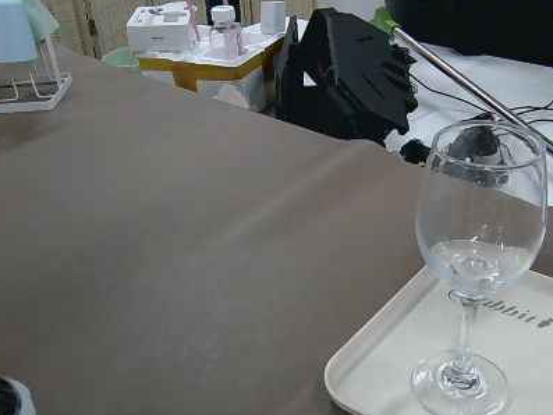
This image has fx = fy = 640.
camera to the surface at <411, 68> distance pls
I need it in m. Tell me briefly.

The depth is 1.338 m.

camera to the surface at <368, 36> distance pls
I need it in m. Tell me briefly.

The depth is 1.031 m.

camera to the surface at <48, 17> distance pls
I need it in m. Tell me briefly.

The depth is 1.042 m.

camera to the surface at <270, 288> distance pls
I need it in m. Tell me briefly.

The depth is 0.584 m.

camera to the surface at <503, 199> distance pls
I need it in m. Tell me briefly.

The depth is 0.352 m.

